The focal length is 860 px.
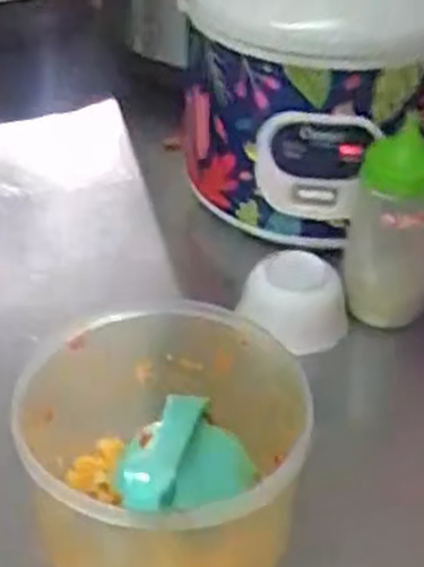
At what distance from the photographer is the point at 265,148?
70.8 cm

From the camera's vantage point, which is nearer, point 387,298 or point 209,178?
point 387,298

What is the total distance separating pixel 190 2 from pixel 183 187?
25.2 cm

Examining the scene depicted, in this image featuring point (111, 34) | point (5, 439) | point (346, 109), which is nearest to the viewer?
point (5, 439)

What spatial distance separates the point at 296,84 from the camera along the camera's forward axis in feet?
2.20

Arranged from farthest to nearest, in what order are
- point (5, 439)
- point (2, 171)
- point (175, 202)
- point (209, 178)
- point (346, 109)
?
point (175, 202) > point (2, 171) > point (209, 178) > point (346, 109) > point (5, 439)

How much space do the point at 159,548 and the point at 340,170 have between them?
33.9cm

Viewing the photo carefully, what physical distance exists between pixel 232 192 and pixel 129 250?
0.344ft

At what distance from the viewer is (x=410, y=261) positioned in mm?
670

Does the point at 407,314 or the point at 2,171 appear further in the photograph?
the point at 2,171

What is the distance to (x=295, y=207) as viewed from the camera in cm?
73.5

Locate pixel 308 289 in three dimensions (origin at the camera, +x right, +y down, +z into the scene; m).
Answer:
(0.074, 0.005, 0.674)

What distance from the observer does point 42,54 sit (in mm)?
1218

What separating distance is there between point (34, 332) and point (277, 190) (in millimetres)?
235

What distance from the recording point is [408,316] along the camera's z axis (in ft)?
2.32

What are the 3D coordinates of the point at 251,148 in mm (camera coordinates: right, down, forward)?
(32, -109, 713)

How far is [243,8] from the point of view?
76.2 centimetres

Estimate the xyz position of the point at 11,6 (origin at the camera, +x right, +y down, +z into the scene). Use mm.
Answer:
(-271, -374, 1165)

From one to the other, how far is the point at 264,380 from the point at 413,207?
178mm

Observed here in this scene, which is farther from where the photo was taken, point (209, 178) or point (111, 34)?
point (111, 34)

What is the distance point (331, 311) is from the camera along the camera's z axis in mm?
680

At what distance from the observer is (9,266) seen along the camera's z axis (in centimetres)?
79.1

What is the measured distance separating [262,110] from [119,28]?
46.9 centimetres
